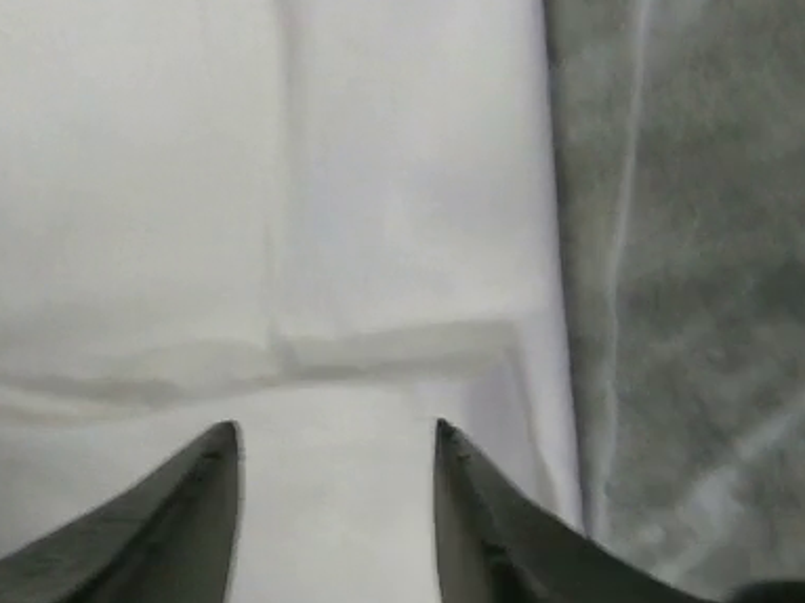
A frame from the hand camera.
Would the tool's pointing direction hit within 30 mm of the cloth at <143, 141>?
No.
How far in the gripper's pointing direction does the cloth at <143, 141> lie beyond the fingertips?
Roughly 118 mm.
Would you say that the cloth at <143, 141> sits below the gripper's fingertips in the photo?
No.
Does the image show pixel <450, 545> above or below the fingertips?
Below.
